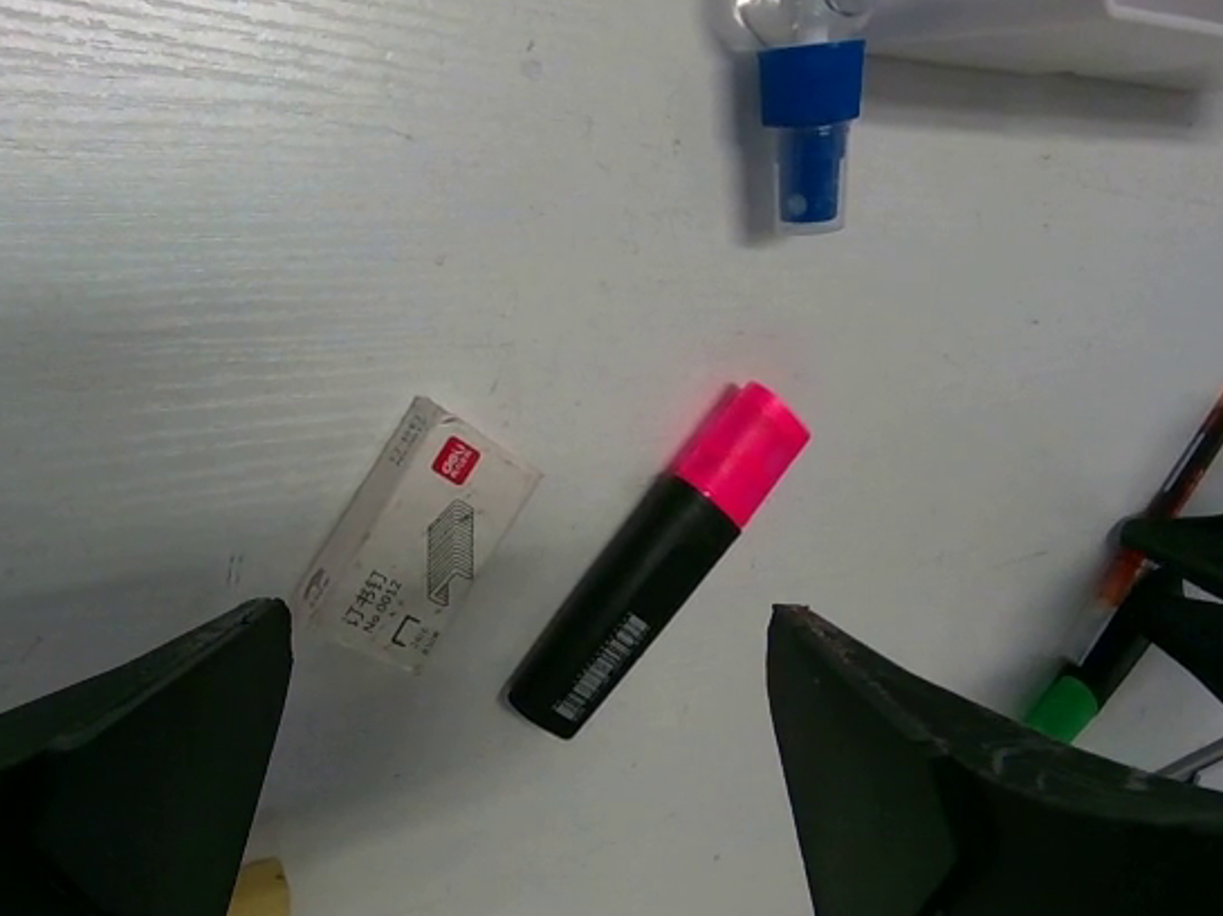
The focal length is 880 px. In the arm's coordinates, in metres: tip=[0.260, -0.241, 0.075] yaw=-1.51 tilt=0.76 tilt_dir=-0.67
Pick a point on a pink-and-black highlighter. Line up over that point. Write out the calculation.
Pink-and-black highlighter: pixel (703, 501)
Where the gripper would land: (413, 537)
Gap right in the picture ≈ 0.078 m
Gap up in the picture ≈ -0.006 m, ignoring height (the point only appears above the landing spot because of the viewpoint)
Picture right, in the arm's axes = (cos(yaw), sin(yaw)) = (cos(-1.51), sin(-1.51)) = (0.061, -0.998)
Picture up, in the arm's axes = (-sin(yaw), cos(yaw)) = (0.998, 0.061)
Move = gap right × picture right + gap up × picture up = 0.078 × (0.061, -0.998) + (-0.006) × (0.998, 0.061) = (-0.001, -0.078) m
New position = tip + move = (0.260, -0.241) + (-0.001, -0.078) = (0.259, -0.319) m
Distance to move = √((-0.001)² + (-0.078)²) = 0.078 m
Lined up to begin with (within 0.02 m)? 0.078 ≥ 0.02, so no
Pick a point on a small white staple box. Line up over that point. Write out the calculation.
Small white staple box: pixel (425, 524)
Where the gripper would land: (413, 537)
Gap right in the picture ≈ 0.002 m
Gap up in the picture ≈ 0.003 m
Picture right, in the arm's axes = (cos(yaw), sin(yaw)) = (cos(-1.51), sin(-1.51)) = (0.061, -0.998)
Picture up, in the arm's axes = (-sin(yaw), cos(yaw)) = (0.998, 0.061)
Move = gap right × picture right + gap up × picture up = 0.002 × (0.061, -0.998) + 0.003 × (0.998, 0.061) = (0.003, -0.002) m
New position = tip + move = (0.260, -0.241) + (0.003, -0.002) = (0.263, -0.243) m
Distance to move = √(0.003² + (-0.002)²) = 0.004 m
Lined up to begin with (within 0.02 m)? 0.004 < 0.02, so yes
